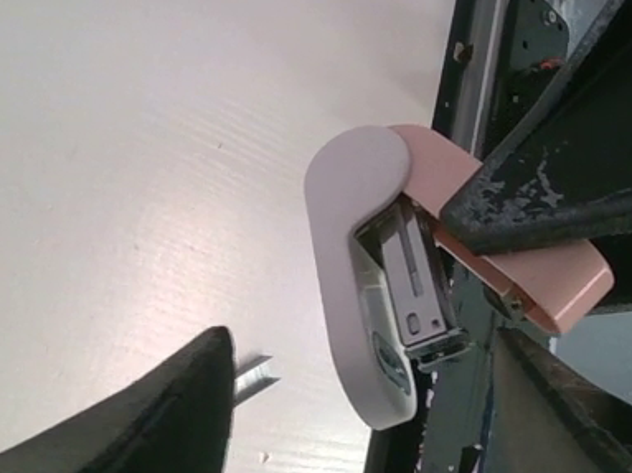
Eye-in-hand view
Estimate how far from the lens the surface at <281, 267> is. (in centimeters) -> 36.7 cm
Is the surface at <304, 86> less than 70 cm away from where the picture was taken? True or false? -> true
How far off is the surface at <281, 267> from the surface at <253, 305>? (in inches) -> 1.0 in
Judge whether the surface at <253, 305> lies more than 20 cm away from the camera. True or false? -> true
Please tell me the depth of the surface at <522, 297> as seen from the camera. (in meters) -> 0.138 m
